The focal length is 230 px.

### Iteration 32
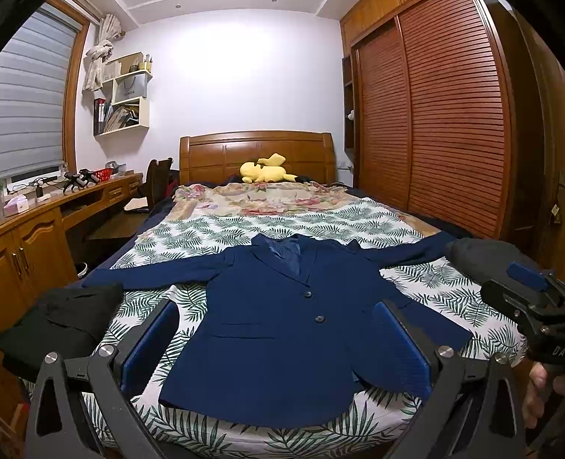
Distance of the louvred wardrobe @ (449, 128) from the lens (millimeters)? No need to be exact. 798 mm
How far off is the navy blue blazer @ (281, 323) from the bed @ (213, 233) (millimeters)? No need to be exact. 576 mm
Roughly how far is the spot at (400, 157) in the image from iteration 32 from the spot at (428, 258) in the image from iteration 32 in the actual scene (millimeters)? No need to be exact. 845 mm
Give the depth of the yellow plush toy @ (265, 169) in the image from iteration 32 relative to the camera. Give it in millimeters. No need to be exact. 1818 mm

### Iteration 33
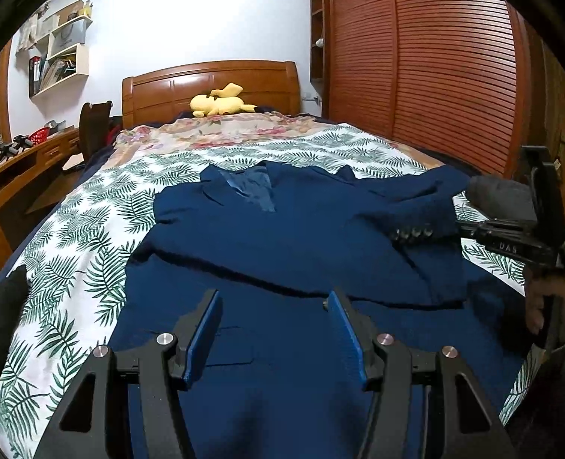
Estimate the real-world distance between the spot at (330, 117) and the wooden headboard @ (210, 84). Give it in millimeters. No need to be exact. 921 mm
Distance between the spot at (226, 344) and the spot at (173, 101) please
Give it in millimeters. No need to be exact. 1725 mm
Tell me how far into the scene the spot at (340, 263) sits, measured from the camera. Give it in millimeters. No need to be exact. 274 mm
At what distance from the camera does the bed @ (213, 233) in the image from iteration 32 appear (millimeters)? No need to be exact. 894 mm
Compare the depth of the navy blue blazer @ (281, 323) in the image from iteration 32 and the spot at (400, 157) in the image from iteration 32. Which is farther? The spot at (400, 157) in the image from iteration 32
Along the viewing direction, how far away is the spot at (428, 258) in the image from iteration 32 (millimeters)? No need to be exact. 648 mm
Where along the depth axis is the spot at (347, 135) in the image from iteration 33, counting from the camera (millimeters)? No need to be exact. 880 mm
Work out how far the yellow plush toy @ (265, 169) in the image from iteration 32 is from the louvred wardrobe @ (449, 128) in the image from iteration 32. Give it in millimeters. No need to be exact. 1370 mm
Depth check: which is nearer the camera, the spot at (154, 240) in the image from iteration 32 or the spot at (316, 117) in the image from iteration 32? The spot at (154, 240) in the image from iteration 32
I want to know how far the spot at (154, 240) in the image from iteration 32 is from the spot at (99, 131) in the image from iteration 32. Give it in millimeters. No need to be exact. 1526 mm
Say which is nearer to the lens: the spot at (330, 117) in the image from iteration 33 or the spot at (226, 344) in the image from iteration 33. The spot at (226, 344) in the image from iteration 33
